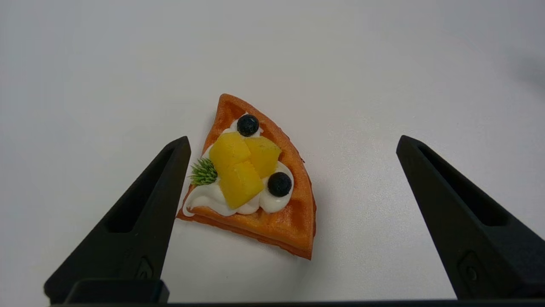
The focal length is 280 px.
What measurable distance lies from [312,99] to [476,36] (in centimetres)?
14.3

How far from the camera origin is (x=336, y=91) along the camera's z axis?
0.21 meters

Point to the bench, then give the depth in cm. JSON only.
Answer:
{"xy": [383, 64], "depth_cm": 21.5}

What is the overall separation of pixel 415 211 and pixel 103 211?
8.64 inches

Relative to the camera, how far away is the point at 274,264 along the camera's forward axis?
18.3 centimetres

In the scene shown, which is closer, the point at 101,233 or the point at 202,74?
the point at 101,233

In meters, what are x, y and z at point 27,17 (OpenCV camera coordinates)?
(-0.219, -0.123, 0.240)

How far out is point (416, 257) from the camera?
18.0 cm

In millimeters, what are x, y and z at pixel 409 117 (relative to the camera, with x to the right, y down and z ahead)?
(99, -30, 204)

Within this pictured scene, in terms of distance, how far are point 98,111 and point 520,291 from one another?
25.7 centimetres

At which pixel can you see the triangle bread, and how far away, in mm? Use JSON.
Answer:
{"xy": [255, 183], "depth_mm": 144}

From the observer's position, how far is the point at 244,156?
148mm

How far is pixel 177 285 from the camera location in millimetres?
182

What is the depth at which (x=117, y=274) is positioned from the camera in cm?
6.3

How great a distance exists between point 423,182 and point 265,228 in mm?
88

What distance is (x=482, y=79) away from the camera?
0.685 ft

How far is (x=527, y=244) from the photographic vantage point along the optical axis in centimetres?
6.9

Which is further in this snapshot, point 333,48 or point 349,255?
point 333,48

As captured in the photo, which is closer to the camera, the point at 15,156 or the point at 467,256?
the point at 467,256
